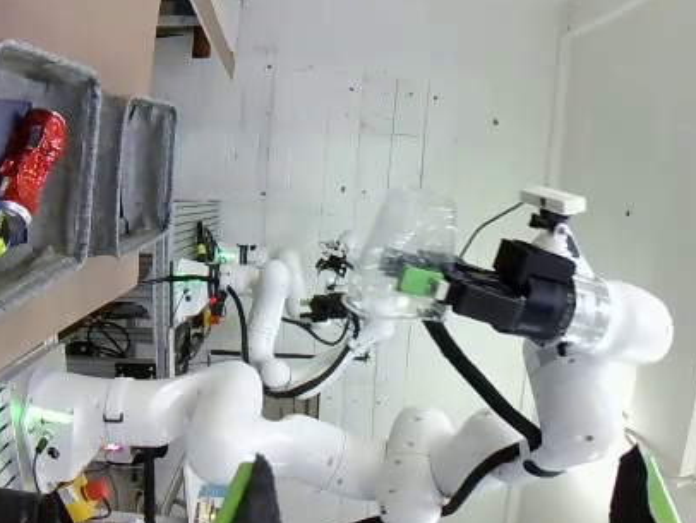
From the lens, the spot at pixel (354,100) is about 12.6 feet away.
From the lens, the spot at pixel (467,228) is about 12.9 feet away.
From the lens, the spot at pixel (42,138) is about 1.9 feet away.
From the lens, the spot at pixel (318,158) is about 12.7 feet away.
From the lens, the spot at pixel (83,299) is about 2.8 feet away.
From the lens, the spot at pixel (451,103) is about 12.6 feet away.
